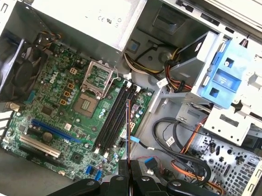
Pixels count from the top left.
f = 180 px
### Need the blue bracket near (223, 76)'s length. Report lengths in cm.
It measures roughly 8.1 cm.

### Can I get the width of the blue bracket near (223, 76)? Report lengths in cm.
Best guess: 4.2 cm.

### What's the z-distance of the blue bracket near (223, 76) from the camera? Report lengths in cm.
23.8 cm.

